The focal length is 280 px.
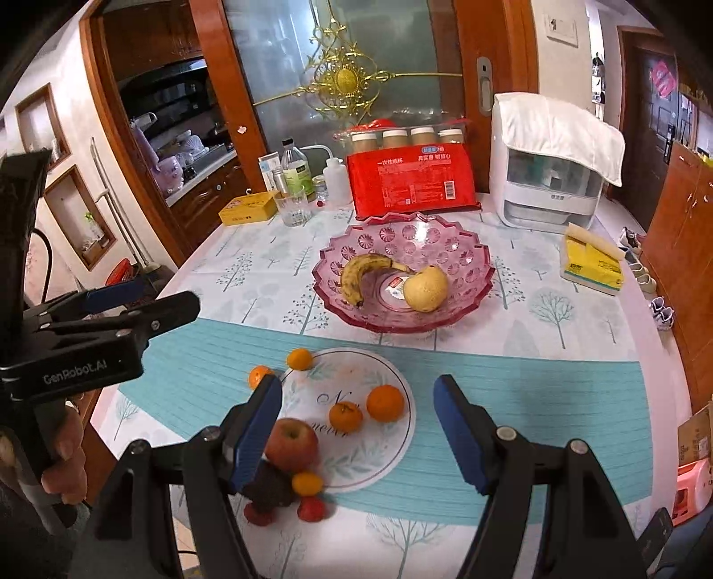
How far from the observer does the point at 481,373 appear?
33.5 centimetres

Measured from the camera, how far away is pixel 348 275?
41.4 cm

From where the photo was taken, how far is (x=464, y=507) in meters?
0.23

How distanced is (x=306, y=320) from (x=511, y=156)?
495 millimetres

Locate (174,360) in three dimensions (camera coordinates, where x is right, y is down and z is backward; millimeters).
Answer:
(-356, 106, -437)

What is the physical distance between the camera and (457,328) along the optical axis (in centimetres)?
39.0

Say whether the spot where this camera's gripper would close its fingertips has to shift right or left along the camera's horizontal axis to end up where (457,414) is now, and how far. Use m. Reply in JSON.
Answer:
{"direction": "right", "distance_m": 0.032}

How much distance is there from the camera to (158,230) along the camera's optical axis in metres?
1.14

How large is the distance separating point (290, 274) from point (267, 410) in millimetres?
467

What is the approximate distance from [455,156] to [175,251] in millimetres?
1444

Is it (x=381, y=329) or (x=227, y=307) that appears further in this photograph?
(x=227, y=307)

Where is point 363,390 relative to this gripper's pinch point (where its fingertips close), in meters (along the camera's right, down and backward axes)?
(0.007, 0.076, -0.223)

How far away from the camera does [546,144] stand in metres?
0.34

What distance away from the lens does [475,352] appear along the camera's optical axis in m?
0.36

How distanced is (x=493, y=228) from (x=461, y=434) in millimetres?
572

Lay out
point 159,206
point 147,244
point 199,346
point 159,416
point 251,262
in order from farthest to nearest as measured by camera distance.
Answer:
1. point 147,244
2. point 159,206
3. point 251,262
4. point 199,346
5. point 159,416

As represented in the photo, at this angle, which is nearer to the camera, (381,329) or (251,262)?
(381,329)

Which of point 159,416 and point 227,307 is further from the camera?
point 227,307

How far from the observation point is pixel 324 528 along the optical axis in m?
0.24

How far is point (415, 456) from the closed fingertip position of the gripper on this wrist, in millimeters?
219

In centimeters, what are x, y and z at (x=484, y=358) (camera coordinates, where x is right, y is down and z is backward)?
(17.8, 7.3, -34.8)

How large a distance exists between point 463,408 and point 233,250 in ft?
2.27

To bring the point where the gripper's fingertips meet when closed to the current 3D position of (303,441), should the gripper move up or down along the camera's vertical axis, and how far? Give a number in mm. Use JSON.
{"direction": "down", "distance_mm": 113}

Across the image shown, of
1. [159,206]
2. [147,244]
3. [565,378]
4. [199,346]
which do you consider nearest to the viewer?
[565,378]

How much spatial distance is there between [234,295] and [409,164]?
46.6 centimetres

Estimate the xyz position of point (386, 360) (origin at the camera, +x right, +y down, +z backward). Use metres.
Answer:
(0.041, 0.076, -0.377)

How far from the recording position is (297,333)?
43.3cm
